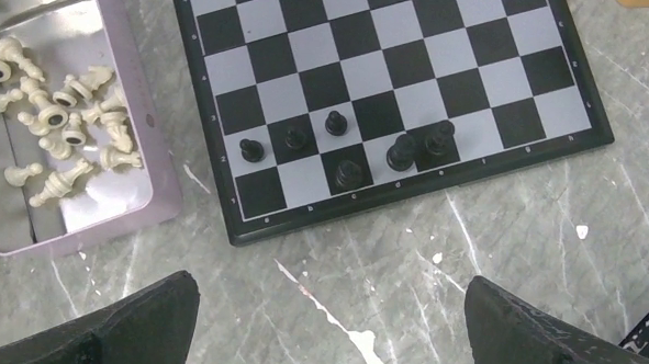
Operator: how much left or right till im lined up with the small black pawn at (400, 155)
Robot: Right by 3.8 cm
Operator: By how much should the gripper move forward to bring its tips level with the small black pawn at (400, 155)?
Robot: Approx. 15.1 cm
